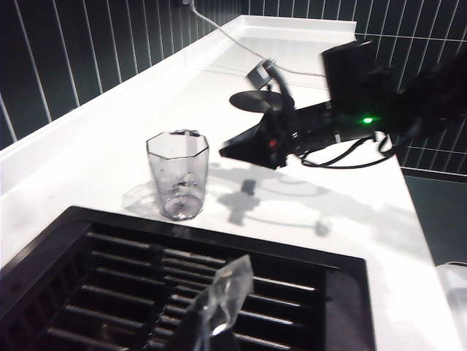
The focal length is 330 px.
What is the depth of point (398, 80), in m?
1.800
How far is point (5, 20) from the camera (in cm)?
46.0
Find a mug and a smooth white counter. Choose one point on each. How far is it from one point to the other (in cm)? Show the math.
Mug: pixel (179, 175), depth ≈ 41.3 cm
Smooth white counter: pixel (350, 212), depth ≈ 48.5 cm
Difference across the image ≈ 24.4 cm
Depth difference = 48.5 − 41.3 = 7.2 cm
Total distance = √(difference across the image² + depth difference²) = √(24.4² + 7.2²) = 25.4 cm
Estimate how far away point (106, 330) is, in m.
0.391
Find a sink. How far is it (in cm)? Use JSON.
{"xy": [343, 293], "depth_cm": 35.5}
